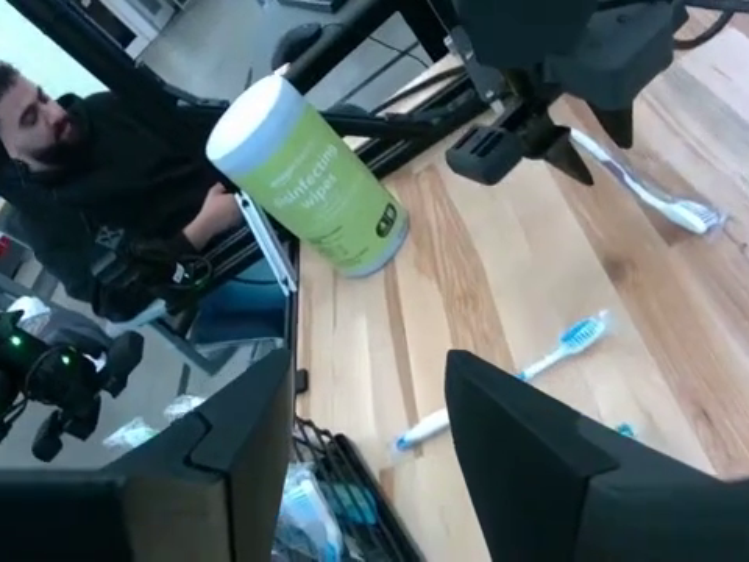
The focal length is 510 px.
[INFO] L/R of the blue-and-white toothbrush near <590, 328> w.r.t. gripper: right
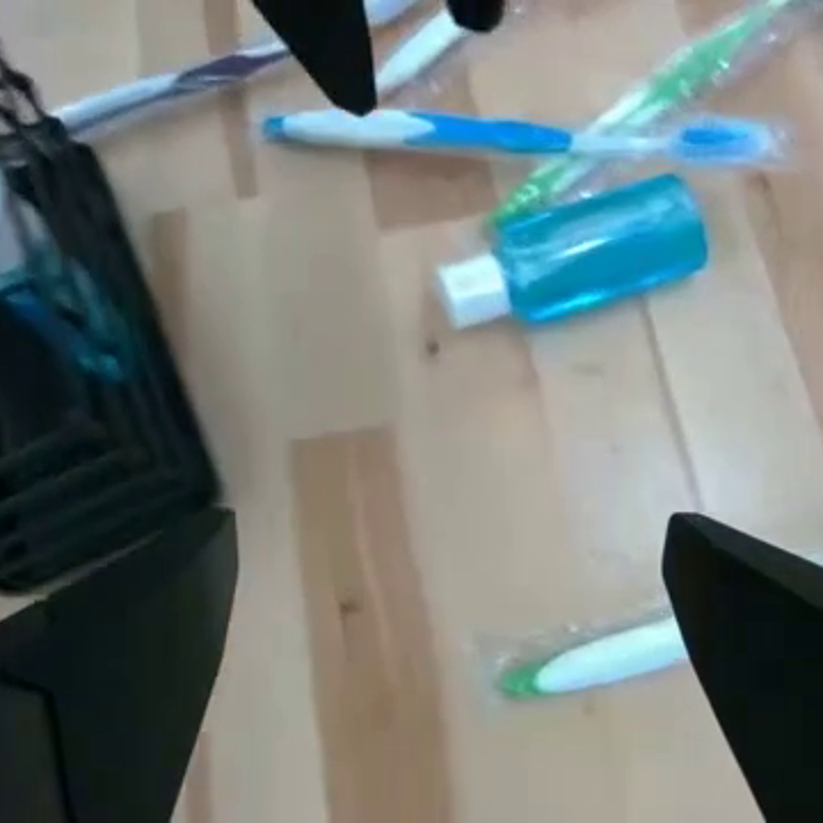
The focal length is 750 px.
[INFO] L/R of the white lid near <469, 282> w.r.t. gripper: right
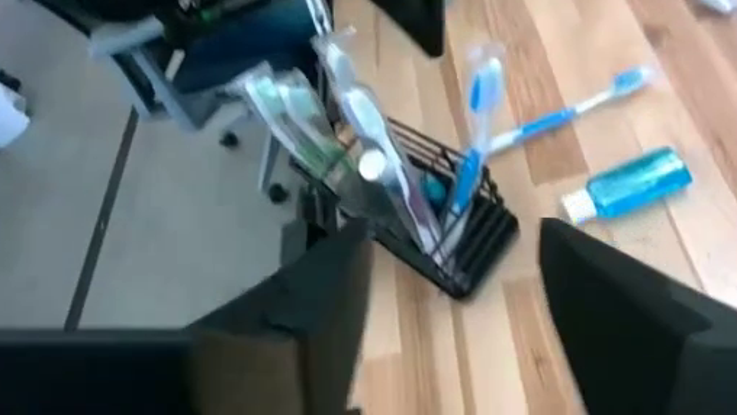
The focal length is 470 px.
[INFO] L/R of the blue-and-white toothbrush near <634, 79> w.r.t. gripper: right
